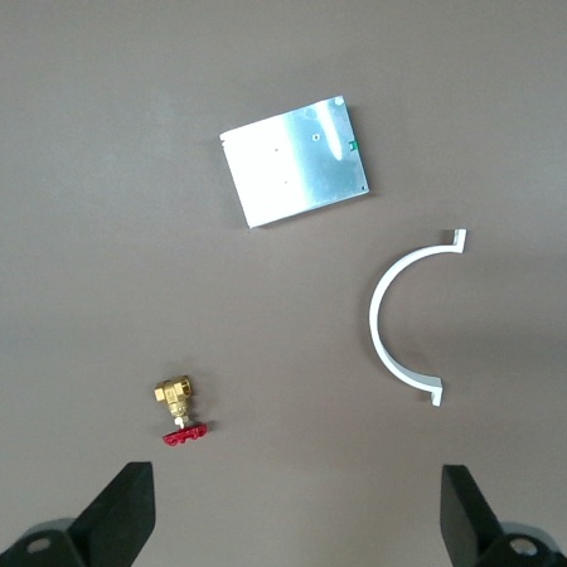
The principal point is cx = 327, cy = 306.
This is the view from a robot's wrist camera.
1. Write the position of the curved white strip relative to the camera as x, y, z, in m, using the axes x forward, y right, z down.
0.553, 0.115, 0.087
